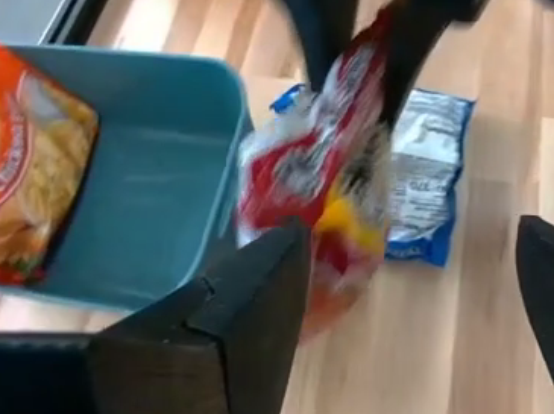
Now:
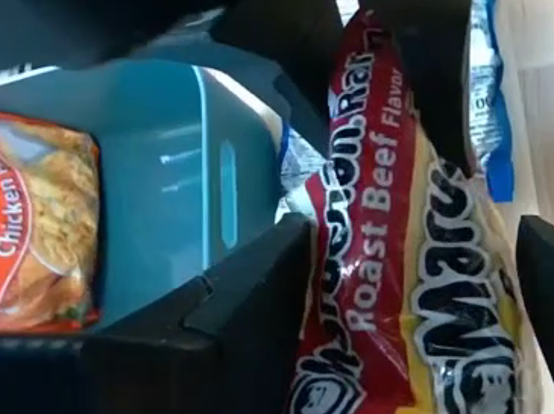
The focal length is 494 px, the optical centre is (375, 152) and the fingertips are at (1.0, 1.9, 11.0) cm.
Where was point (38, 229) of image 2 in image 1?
[29, 178]
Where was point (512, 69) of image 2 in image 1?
[466, 174]
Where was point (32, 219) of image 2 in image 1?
[27, 167]
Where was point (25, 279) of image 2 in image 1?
[1, 217]
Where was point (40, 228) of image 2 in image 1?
[30, 177]
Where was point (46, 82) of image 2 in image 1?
[76, 58]
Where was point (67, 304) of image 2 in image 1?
[21, 253]
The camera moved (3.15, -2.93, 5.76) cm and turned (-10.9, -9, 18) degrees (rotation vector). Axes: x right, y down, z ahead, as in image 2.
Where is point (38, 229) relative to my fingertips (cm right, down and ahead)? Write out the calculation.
In image 1: (29, 178)
Lens distortion: small
With the camera's turn undone = (29, 178) rotated by (10.9, 9, -18) degrees = (144, 171)
Parallax in x = 144 - 38 = 106 px
Pixels from centre = 144 - 375 = -231 px
Depth = (focal length · move right - pixels from centre · move ahead) / parallax = (494 · 3.15 - (-231) · 5.76) / 106 = (1556.1 - (-1330.56)) / 106 = 2886.66 / 106 = 27.2 cm
Right of the camera ≈ -18.8 cm
Down from the camera ≈ 4.3 cm
Offset = (right, down, depth) - fingertips = (-18.8, 4.3, 27.2) - (1.0, 1.9, 11.0) = (-19.8, 2.4, 16.2) cm
Between the fingers? no
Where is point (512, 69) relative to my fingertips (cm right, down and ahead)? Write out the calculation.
In image 1: (466, 174)
Lens distortion: small
With the camera's turn undone = (466, 174) rotated by (10.9, 9, -18) degrees = (538, 36)
Parallax in y = 36 - 69 = -33 px
Pixels from centre = 36 - 152 = -116 px
Depth = (focal length · move down - pixels from centre · move ahead) / parallax = (494 · (-2.93) - (-116) · 5.76) / (-33) = (-1447.42 - (-668.16)) / (-33) = -779.26 / (-33) = 23.6 cm
Right of the camera = (x - centre x) · depth / focal length = (512 - 375) · 23.6 / 494 = 6.5 cm
Down from the camera = (y - centre y) · depth / focal length = (69 - 152) · 23.6 / 494 = -4.0 cm
Offset = (right, down, depth) - fingertips = (6.5, -4.0, 23.6) - (1.0, 1.9, 11.0) = (5.5, -5.9, 12.6) cm
Between the fingers? no
